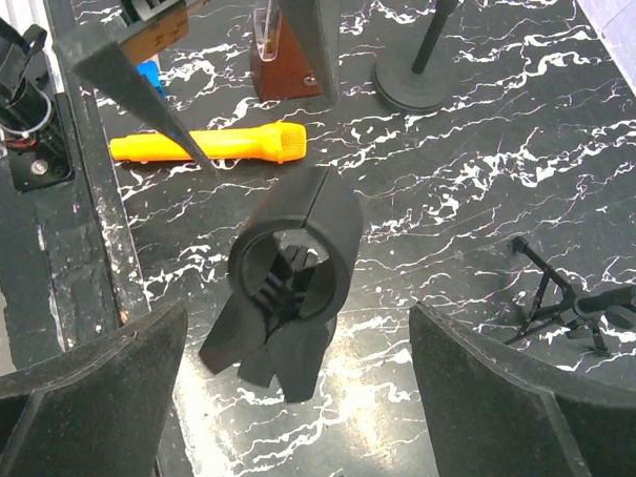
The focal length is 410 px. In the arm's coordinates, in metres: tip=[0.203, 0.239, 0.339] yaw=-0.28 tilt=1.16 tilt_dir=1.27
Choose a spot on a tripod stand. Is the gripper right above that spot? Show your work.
Tripod stand: pixel (578, 312)
Spot straight below the gripper: (295, 315)
Error right in the picture ≈ 0.276 m
Error up in the picture ≈ 0.037 m
Picture right, in the arm's axes = (cos(yaw), sin(yaw)) = (cos(-0.28), sin(-0.28)) = (0.961, -0.276)
Picture up, in the arm's axes = (-sin(yaw), cos(yaw)) = (0.276, 0.961)
Move = error right × picture right + error up × picture up = 0.276 × (0.961, -0.276) + 0.037 × (0.276, 0.961) = (0.275, -0.041) m
Goal = tip + move = (0.203, 0.239) + (0.275, -0.041) = (0.478, 0.198) m
Distance to move = √(0.275² + (-0.041)²) = 0.278 m
Lined up (within 0.02 m)? 0.278 ≥ 0.02, so no
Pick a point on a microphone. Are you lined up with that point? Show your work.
Microphone: pixel (280, 142)
Spot straight below the gripper: (295, 315)
Error right in the picture ≈ -0.010 m
Error up in the picture ≈ 0.240 m
Picture right, in the arm's axes = (cos(yaw), sin(yaw)) = (cos(-0.28), sin(-0.28)) = (0.961, -0.276)
Picture up, in the arm's axes = (-sin(yaw), cos(yaw)) = (0.276, 0.961)
Move = error right × picture right + error up × picture up = -0.010 × (0.961, -0.276) + 0.240 × (0.276, 0.961) = (0.057, 0.233) m
Goal = tip + move = (0.203, 0.239) + (0.057, 0.233) = (0.260, 0.472) m
Distance to move = √(0.057² + 0.233²) = 0.240 m
Lined up (within 0.02 m)? 0.240 ≥ 0.02, so no
